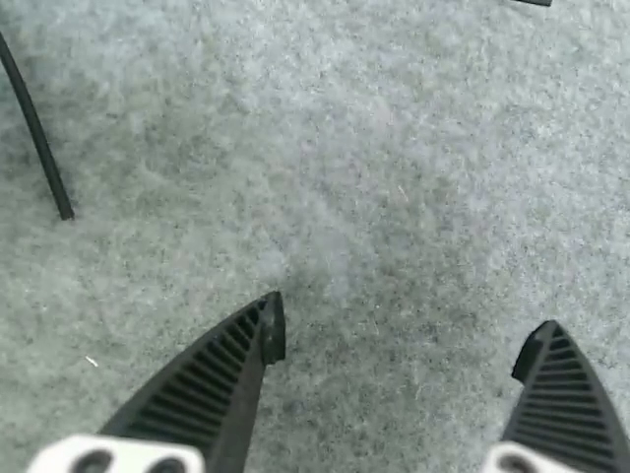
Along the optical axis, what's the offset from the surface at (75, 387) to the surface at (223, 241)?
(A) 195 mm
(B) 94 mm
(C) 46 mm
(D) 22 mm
D
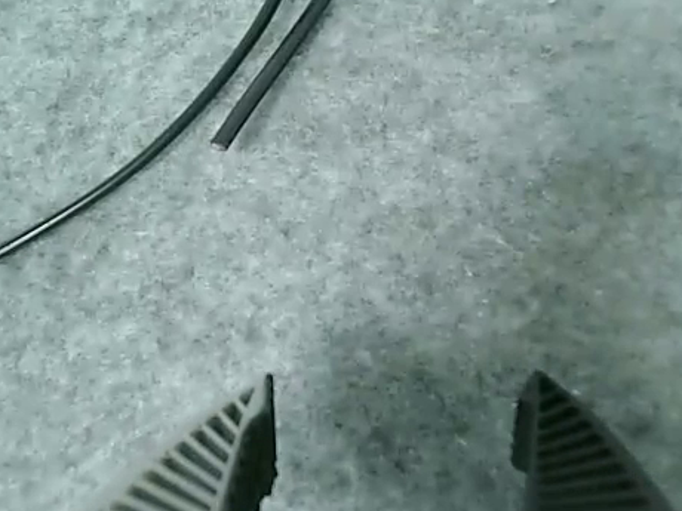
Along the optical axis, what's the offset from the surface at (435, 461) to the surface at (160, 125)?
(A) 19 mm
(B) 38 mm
B
